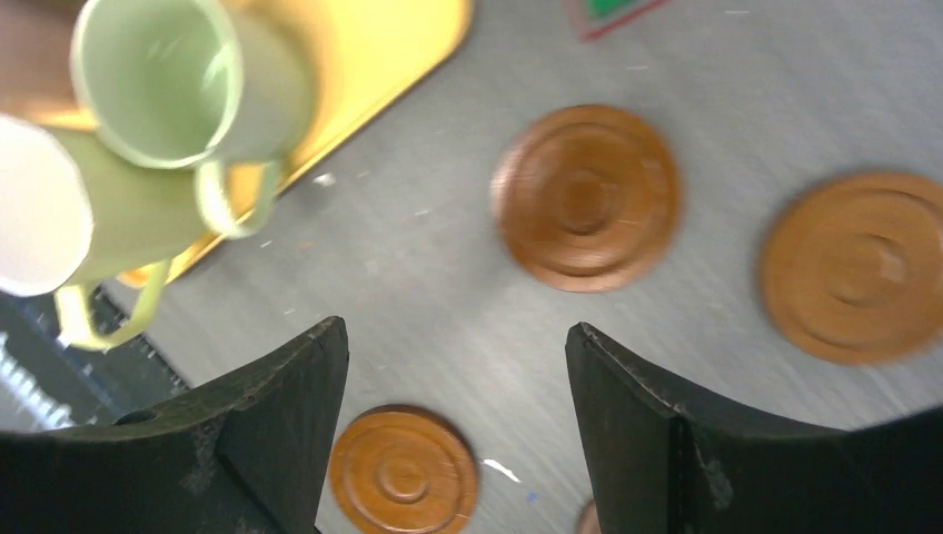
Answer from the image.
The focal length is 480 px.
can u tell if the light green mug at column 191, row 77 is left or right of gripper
left
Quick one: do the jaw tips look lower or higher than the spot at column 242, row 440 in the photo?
higher
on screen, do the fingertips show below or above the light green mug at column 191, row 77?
below
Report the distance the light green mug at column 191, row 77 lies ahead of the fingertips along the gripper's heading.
20.5 cm
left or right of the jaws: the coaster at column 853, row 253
right
